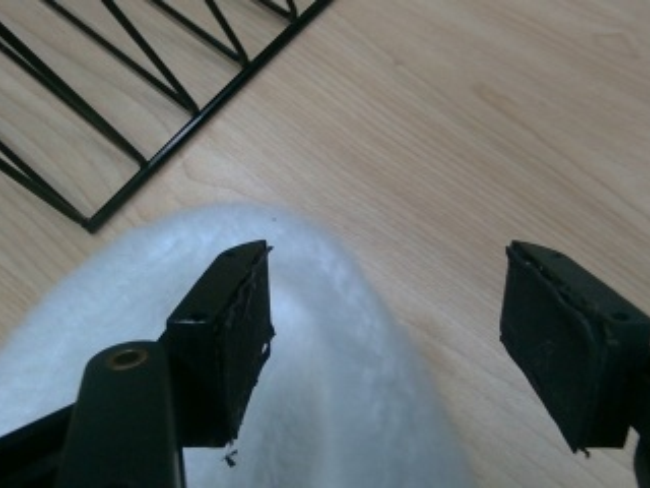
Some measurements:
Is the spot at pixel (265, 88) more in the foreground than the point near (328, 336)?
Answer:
No.
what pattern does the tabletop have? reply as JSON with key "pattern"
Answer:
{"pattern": "wood grain"}
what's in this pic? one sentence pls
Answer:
A fuzzy white rounded object and part of a black wire rack on a light wood-look surface, with two black gripper fingers in the foreground.
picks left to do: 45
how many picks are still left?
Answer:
45 picks
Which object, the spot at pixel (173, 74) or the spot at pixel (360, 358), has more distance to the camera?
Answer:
The spot at pixel (173, 74).
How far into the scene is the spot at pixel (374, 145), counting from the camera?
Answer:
7.3 inches.
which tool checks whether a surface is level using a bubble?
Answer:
a spirit level
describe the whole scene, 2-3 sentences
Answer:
Two black gripper fingers are open over a light wood-grain surface. A soft, fuzzy white object sits at the lower left, partly behind the left finger. Part of a black wire frame with slanted bars shows in the upper left corner.
